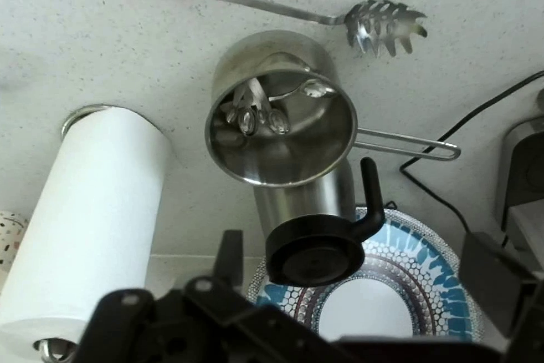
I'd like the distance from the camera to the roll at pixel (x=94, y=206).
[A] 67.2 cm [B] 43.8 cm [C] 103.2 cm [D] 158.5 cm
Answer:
B
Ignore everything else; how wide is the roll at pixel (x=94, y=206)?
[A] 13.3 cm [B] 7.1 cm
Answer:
A
